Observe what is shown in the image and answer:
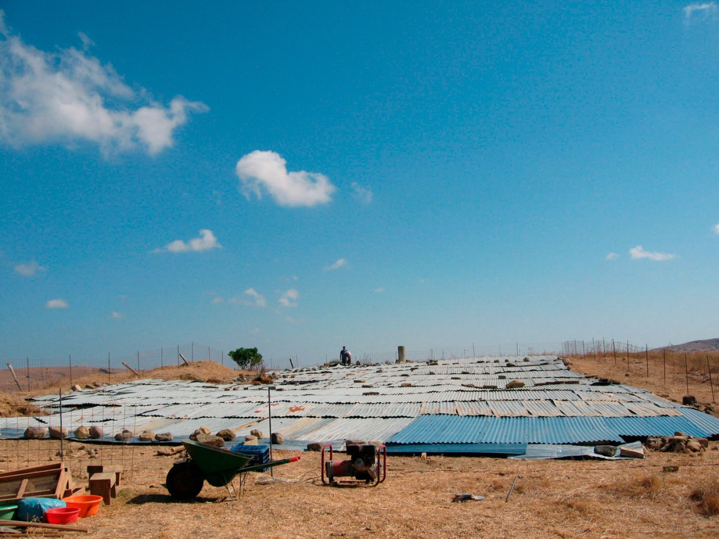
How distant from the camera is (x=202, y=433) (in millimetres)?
11219

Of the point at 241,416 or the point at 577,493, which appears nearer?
the point at 577,493

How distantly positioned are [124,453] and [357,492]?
575 cm

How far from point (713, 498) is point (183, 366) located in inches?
1199

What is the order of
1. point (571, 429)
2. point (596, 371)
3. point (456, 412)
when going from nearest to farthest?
1. point (571, 429)
2. point (456, 412)
3. point (596, 371)

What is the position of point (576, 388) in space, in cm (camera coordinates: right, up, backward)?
(649, -356, -1642)

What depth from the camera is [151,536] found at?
5309 millimetres

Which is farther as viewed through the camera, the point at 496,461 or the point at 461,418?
the point at 461,418

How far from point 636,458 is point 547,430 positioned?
2161 mm

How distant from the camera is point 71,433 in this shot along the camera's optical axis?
1252cm

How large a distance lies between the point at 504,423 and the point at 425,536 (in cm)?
660

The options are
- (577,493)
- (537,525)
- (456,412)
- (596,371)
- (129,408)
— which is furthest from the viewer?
(596,371)

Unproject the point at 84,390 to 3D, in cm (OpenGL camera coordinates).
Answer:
(-1193, -523, -2375)

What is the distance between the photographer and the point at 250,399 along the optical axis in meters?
16.8

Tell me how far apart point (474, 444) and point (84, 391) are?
61.6 ft

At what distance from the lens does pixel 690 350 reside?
7931 centimetres

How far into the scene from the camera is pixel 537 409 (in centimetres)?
1272

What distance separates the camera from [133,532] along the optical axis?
5.46 m

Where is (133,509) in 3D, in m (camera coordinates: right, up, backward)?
(-2.62, -2.78, -6.35)

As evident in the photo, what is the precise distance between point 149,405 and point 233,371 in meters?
19.0

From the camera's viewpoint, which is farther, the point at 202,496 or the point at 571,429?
the point at 571,429

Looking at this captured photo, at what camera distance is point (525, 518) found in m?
5.69

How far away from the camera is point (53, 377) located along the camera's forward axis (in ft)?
108
